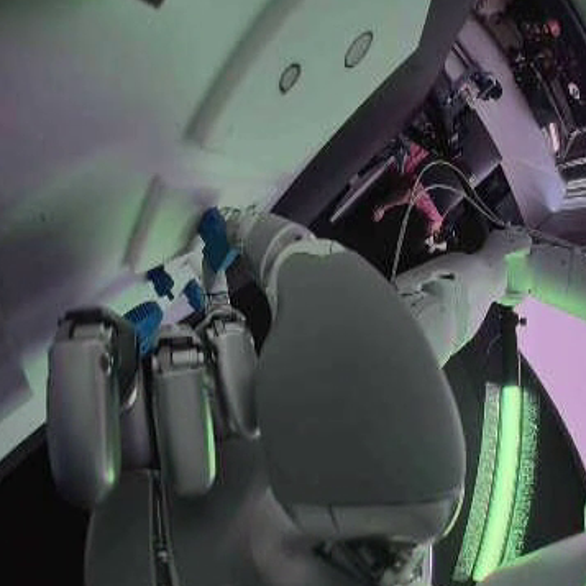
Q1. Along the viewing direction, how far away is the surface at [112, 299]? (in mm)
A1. 108mm.

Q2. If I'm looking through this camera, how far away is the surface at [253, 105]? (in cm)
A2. The depth is 8.2cm.

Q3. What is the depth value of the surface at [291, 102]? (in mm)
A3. About 100mm.

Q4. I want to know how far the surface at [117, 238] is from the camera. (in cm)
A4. The camera is 7.9cm from the surface at [117, 238].

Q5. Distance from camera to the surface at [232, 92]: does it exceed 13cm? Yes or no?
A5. no

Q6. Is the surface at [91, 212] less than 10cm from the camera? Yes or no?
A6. yes

